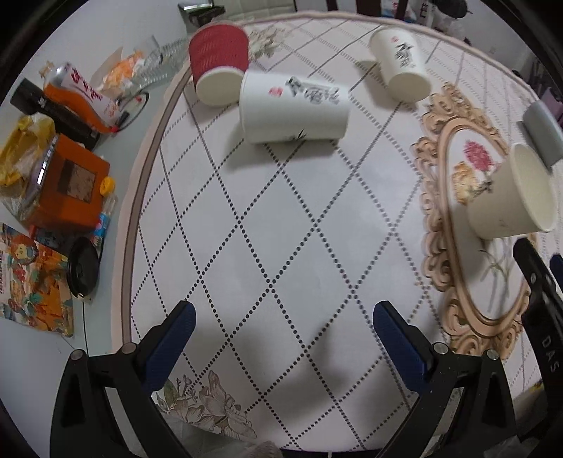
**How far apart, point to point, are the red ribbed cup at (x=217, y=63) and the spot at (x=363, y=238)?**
About 22.7 centimetres, straight-line.

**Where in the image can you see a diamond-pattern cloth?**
(x=246, y=218)

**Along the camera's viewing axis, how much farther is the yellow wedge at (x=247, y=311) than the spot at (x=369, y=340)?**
I don't see a yellow wedge.

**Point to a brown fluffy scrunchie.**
No brown fluffy scrunchie in view, so I can't say.

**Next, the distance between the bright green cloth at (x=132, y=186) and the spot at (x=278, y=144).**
I can't see the bright green cloth here.

